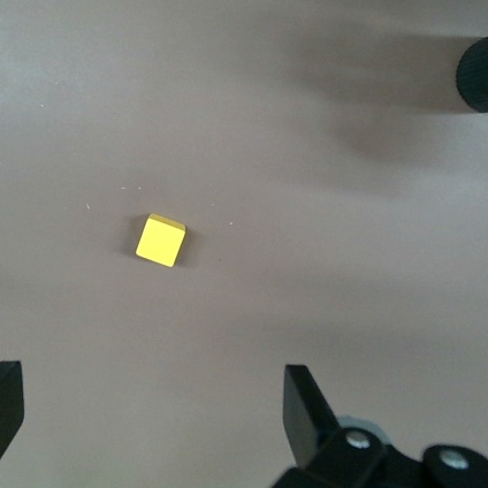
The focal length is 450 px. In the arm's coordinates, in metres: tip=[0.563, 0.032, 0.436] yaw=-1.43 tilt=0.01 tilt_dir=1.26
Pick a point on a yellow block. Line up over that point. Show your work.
Yellow block: at (162, 237)
Where the gripper would land: (177, 224)
Error right in the image ~ -0.018 m
Error up in the image ~ -0.015 m
Image right, in the arm's axes = (cos(yaw), sin(yaw)) = (cos(-1.43), sin(-1.43)) = (0.140, -0.990)
Image up, in the arm's axes = (-sin(yaw), cos(yaw)) = (0.990, 0.140)
Move = error right * image right + error up * image up = -0.018 * (0.140, -0.990) + (-0.015) * (0.990, 0.140) = (-0.017, 0.016) m
Target = tip + move = (0.563, 0.032) + (-0.017, 0.016) = (0.546, 0.048) m
Distance to move = sqrt((-0.017)**2 + 0.016**2) = 0.023 m
Lined up before the move (within 0.02 m)? 0.023 >= 0.02, so no
